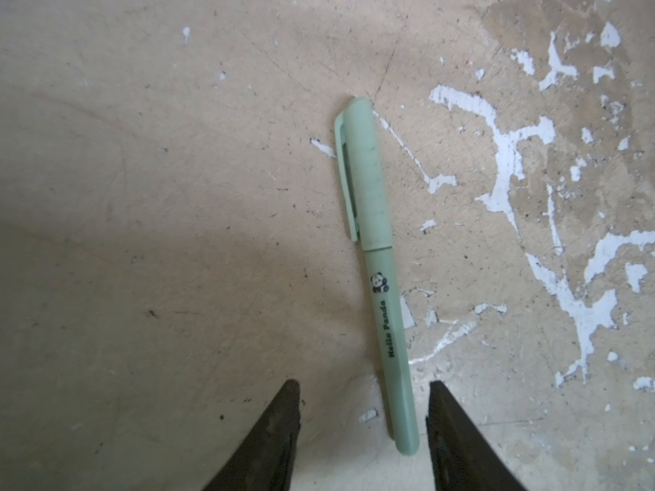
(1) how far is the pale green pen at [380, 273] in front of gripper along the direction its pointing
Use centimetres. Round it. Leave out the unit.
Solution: 3
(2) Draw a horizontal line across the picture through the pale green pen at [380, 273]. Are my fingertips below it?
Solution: yes
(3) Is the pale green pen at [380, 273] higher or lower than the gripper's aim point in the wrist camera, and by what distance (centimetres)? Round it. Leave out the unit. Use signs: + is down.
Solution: -3
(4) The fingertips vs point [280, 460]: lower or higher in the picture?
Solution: higher
